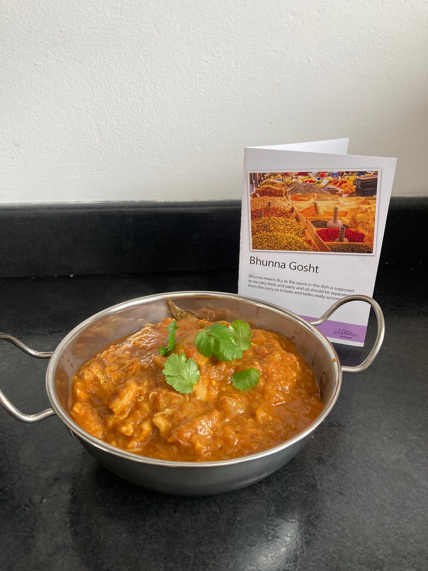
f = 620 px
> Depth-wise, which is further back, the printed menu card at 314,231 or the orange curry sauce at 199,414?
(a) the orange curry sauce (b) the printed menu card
(b)
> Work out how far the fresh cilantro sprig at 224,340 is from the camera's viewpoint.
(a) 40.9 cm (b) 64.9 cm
(a)
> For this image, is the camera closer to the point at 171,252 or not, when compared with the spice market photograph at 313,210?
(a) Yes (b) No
(b)
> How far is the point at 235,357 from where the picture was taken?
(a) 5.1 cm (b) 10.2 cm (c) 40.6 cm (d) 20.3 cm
(c)
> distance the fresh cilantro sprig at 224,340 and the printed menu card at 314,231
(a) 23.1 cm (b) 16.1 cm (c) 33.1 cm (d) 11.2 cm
(d)
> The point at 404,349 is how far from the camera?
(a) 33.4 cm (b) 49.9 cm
(b)
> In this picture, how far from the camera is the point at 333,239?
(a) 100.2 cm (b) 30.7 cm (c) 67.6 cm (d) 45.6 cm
(d)
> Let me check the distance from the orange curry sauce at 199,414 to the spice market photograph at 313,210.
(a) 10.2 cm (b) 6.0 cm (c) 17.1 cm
(c)
